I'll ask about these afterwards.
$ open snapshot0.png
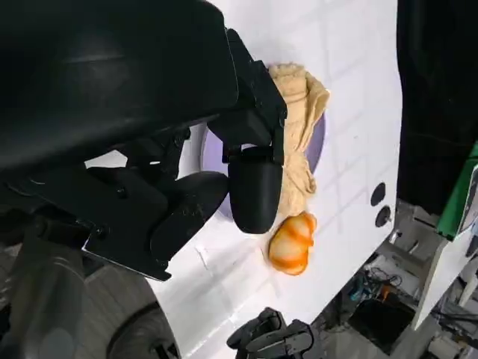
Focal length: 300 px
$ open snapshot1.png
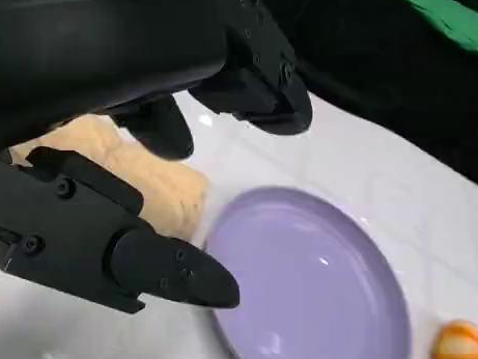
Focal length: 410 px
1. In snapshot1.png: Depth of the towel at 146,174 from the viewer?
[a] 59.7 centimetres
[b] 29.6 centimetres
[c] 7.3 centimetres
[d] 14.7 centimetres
b
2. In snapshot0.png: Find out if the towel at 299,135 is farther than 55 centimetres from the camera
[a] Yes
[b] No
b
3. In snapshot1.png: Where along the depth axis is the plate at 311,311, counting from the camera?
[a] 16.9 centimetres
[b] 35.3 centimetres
b
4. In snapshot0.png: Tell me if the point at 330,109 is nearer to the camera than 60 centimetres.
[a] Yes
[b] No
a
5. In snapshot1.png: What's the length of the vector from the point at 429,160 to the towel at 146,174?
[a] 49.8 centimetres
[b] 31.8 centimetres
a
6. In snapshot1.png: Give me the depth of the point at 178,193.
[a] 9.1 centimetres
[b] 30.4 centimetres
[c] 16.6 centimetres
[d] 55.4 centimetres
b
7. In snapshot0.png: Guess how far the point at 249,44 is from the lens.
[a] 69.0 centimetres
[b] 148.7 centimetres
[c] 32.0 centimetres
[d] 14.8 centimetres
c
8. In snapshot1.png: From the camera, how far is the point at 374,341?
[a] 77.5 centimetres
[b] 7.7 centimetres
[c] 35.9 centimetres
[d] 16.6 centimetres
c
